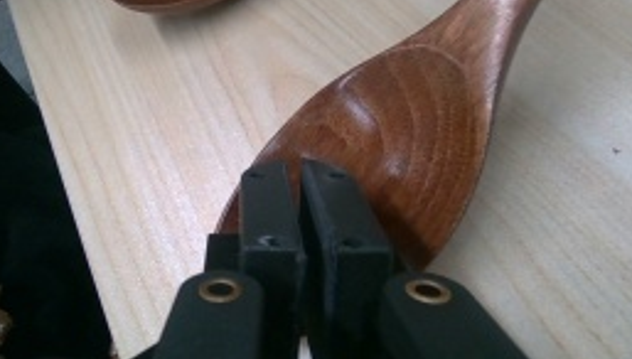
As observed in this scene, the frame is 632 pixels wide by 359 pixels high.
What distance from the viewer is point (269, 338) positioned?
0.231 ft

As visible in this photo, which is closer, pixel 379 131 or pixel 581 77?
pixel 379 131

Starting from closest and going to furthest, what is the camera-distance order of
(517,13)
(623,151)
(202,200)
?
(517,13) < (623,151) < (202,200)

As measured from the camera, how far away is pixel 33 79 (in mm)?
172

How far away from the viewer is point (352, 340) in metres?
0.07

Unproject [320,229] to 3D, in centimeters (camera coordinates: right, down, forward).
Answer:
(0.0, 0.7, 7.5)

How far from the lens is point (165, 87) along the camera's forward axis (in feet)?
0.49

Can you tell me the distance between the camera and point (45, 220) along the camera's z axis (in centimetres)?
24.6

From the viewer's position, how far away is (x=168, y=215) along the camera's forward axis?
130 mm

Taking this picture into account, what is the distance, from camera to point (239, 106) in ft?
0.45

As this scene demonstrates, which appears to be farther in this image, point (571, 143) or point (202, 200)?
point (202, 200)

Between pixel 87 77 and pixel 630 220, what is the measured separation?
5.79 inches

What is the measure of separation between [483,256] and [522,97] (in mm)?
35

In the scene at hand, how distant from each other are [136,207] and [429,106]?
0.08 metres

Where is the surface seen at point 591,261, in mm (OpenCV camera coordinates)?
(46, 14, 99)

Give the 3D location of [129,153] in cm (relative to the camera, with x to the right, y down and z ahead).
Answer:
(-5.2, -0.7, 14.3)

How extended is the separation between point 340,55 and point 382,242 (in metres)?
0.07

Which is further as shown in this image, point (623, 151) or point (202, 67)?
point (202, 67)

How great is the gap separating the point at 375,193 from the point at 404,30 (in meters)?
0.06

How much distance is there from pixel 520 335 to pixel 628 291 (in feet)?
0.06

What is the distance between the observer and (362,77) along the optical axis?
0.09 meters

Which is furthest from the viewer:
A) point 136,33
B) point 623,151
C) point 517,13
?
point 136,33

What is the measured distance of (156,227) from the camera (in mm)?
130
